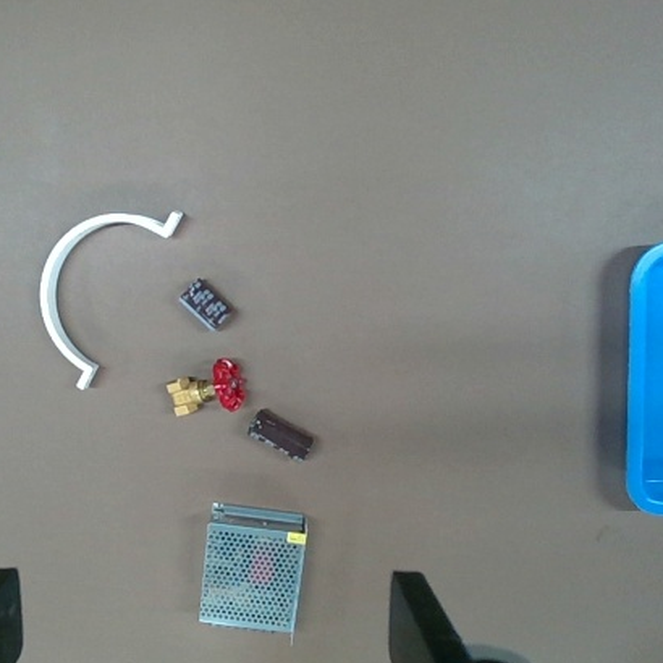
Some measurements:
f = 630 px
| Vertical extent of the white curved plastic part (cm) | 2.4 |
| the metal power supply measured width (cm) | 9.9 |
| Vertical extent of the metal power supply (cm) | 3.8 |
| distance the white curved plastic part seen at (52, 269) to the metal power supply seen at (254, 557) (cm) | 34.8 |
